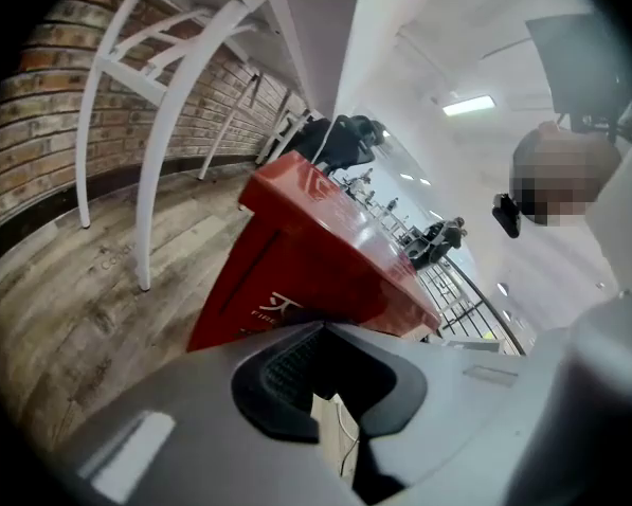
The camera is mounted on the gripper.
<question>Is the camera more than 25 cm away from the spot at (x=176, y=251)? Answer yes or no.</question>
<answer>yes</answer>
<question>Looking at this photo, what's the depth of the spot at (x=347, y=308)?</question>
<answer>The camera is 17.4 cm from the spot at (x=347, y=308).</answer>
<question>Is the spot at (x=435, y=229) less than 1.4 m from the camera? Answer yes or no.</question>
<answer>no</answer>
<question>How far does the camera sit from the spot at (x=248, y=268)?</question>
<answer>I'd estimate 15.1 cm.</answer>
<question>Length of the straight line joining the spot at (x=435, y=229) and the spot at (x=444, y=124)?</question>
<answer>Straight line: 247.1 cm.</answer>
